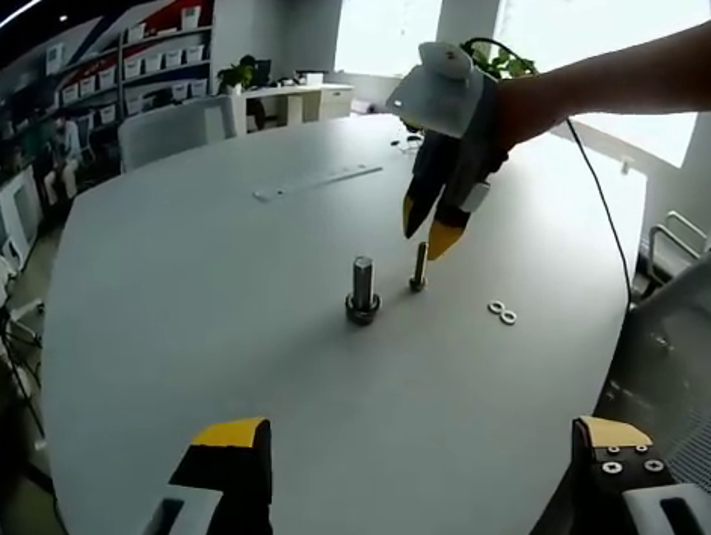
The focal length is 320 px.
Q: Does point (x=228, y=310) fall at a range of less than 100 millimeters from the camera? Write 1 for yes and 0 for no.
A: 0
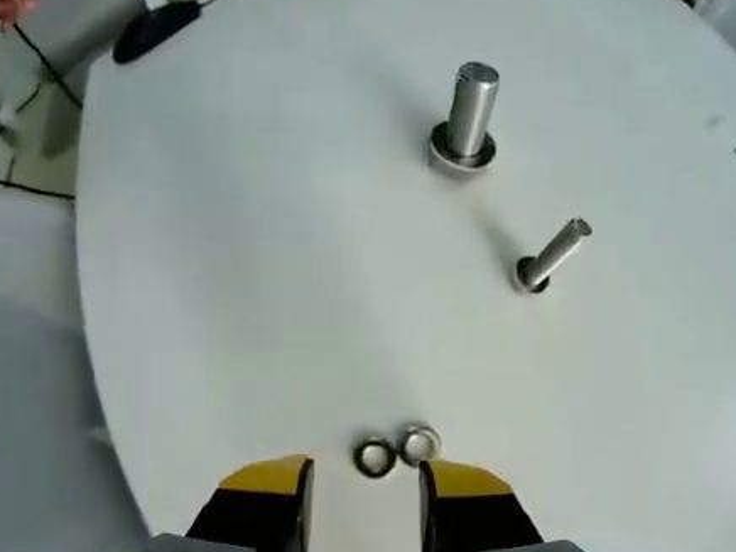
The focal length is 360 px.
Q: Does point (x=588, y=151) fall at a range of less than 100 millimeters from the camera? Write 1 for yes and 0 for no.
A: 0
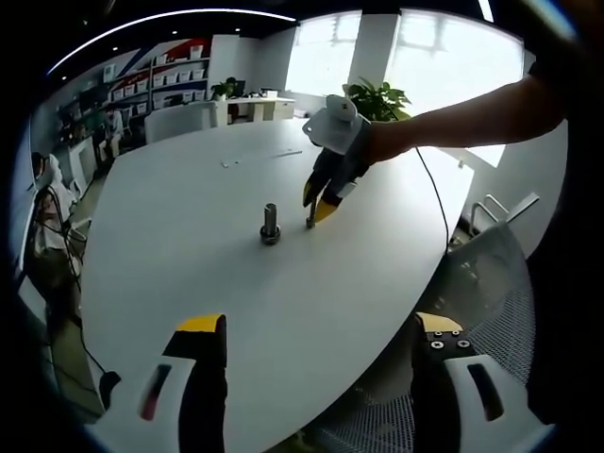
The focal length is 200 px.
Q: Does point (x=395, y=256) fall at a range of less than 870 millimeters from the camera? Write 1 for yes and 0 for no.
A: 1
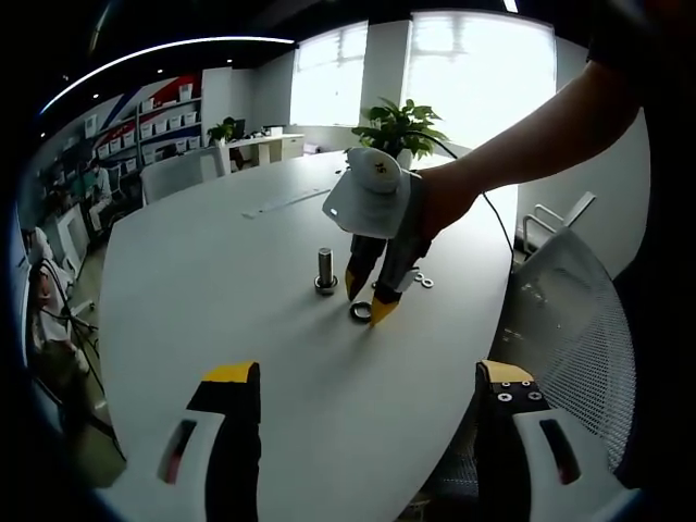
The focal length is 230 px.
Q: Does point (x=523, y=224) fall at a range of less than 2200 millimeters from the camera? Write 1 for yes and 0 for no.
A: 1
